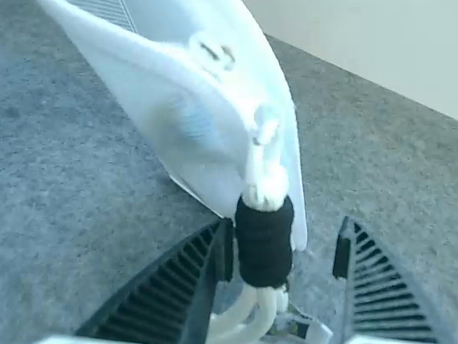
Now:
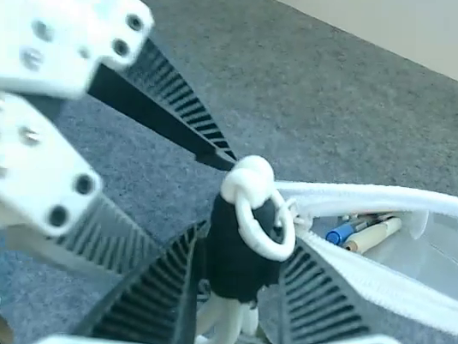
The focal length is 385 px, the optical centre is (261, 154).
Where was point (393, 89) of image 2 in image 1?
[421, 141]
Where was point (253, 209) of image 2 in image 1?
moved
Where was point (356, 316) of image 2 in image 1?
on the gripper
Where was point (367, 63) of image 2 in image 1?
[389, 111]
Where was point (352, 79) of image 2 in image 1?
[373, 127]
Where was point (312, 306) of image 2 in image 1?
on the gripper
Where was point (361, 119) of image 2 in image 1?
[387, 173]
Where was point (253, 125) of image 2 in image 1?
hidden
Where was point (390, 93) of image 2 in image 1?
[418, 145]
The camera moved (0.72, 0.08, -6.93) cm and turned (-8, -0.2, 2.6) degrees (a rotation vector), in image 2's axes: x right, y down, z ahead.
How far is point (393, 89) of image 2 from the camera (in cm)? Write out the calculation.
In image 1: (421, 141)
Lens distortion: small
With the camera's turn undone = (421, 141) rotated by (8, 0.2, -2.6) degrees = (423, 79)
Shift in x = 423 - 393 = 30 px
Pixels from centre = 423 - 261 = 162 px
Depth = (focal length × move right - pixels from centre × move ahead) / shift = (385 × 0.72 - 162 × (-6.93)) / 30 = (277.2 - (-1122.66)) / 30 = 1399.86 / 30 = 46.7 cm
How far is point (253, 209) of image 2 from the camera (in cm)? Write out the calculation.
In image 1: it moved, so can't triangulate
Depth by eye ≈ 11.0 cm
